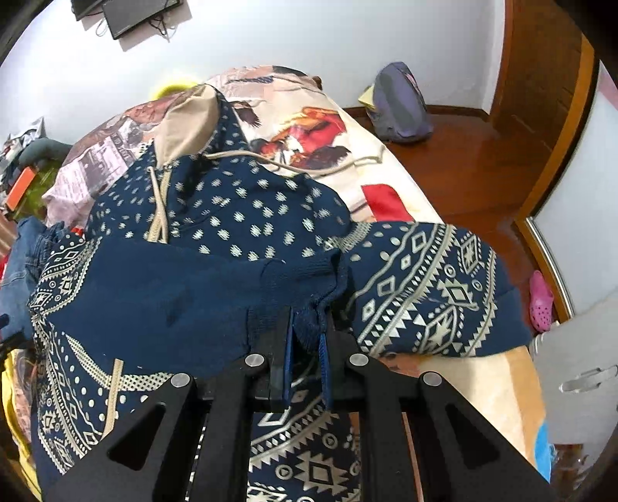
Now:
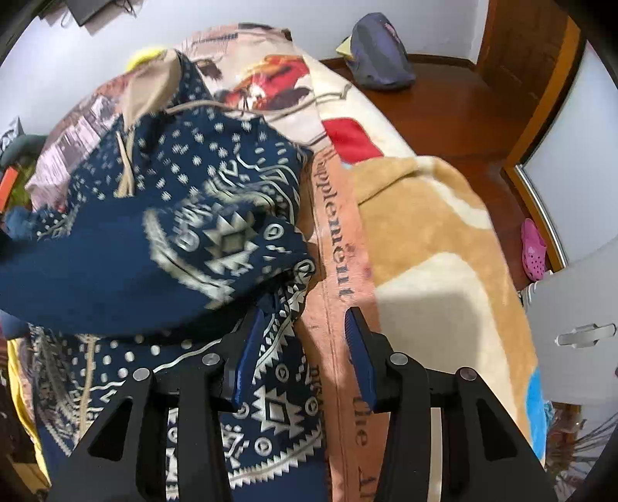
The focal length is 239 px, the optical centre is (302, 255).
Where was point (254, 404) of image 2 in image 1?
[297, 466]
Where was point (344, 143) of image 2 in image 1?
[383, 212]
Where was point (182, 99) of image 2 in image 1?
[221, 144]
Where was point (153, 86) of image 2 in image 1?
[190, 124]
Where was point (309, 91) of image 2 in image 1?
[347, 151]
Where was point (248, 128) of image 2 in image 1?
[293, 187]
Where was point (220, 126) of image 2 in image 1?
[265, 182]
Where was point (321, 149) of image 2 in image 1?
[364, 219]
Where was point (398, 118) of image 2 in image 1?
[416, 172]
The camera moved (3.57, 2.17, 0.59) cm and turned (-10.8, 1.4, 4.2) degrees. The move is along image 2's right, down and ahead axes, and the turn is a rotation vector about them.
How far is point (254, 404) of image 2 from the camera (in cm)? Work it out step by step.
Same point in image 1: (297, 466)
Lens distortion: too large to triangulate
Estimated depth ≈ 13.1 cm
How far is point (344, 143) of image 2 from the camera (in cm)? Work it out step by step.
Same point in image 1: (383, 212)
Lens distortion: too large to triangulate
Estimated depth ≈ 25.4 cm
